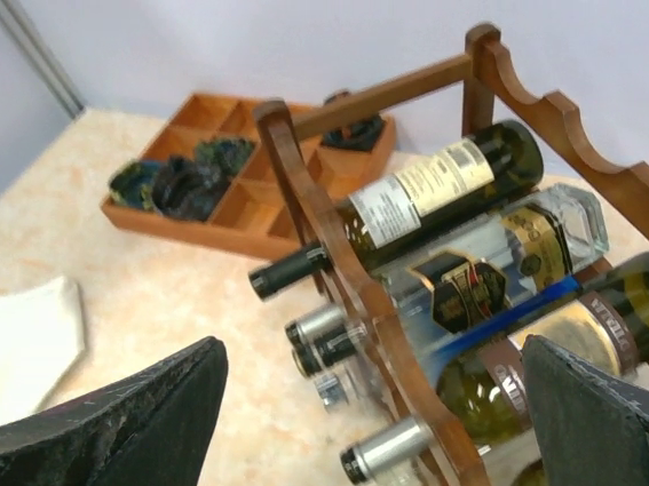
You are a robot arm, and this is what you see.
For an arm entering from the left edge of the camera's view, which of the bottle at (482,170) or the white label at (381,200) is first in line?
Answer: the white label
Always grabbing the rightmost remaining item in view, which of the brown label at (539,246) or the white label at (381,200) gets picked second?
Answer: the white label
